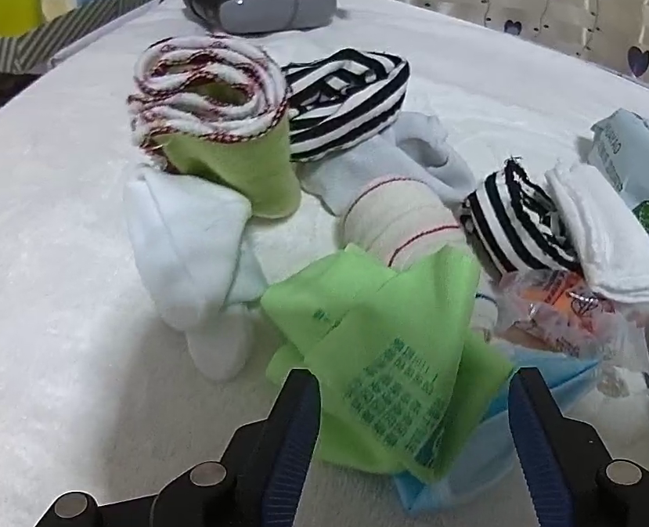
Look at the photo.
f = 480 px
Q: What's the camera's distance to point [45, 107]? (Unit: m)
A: 0.292
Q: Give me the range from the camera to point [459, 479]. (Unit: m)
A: 0.130
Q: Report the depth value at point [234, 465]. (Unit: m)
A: 0.086
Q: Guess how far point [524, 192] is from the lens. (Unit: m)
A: 0.224
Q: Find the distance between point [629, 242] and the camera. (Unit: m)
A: 0.191
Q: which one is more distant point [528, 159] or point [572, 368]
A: point [528, 159]
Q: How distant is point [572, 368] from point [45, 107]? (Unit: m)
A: 0.355
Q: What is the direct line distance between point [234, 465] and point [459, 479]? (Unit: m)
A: 0.077
